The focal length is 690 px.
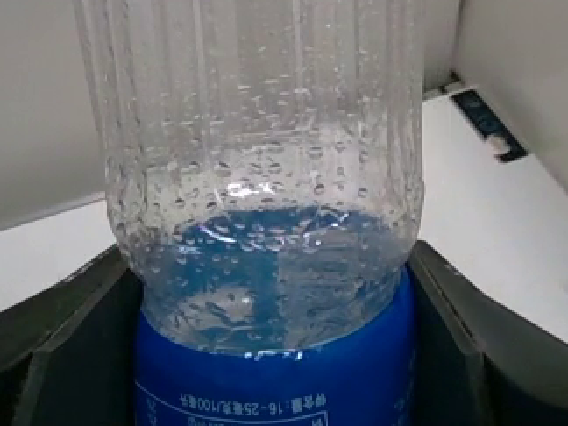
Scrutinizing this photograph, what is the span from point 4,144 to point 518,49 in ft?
1.57

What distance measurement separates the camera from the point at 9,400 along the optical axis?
0.260 ft

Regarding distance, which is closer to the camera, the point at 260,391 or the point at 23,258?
the point at 260,391

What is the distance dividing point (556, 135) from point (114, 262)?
0.57 m

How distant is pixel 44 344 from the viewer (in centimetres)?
8.9

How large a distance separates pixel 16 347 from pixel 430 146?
64.1 centimetres

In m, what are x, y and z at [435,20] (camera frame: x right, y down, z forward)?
(0.155, -0.198, 0.689)

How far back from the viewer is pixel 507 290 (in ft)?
1.93

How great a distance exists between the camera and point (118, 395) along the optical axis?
0.12m

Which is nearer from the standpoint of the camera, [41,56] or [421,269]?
[421,269]

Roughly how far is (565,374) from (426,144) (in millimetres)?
636

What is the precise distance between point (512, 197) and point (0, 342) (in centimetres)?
61.5

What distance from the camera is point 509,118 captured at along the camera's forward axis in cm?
68.2

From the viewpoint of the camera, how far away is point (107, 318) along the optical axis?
0.370 ft

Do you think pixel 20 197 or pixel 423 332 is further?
pixel 20 197

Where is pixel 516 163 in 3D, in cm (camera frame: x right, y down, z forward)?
(23.1, -4.9, 67.4)

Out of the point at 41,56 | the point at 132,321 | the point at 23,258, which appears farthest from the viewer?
the point at 23,258

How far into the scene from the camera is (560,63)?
575 millimetres

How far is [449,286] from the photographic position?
0.371 ft

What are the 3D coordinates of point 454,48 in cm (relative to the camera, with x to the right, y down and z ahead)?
(18.4, -17.8, 72.6)

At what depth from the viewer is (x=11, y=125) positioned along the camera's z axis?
61.2cm

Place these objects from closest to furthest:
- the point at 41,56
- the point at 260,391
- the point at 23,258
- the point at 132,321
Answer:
the point at 260,391 < the point at 132,321 < the point at 41,56 < the point at 23,258

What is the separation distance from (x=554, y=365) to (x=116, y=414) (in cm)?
7.5
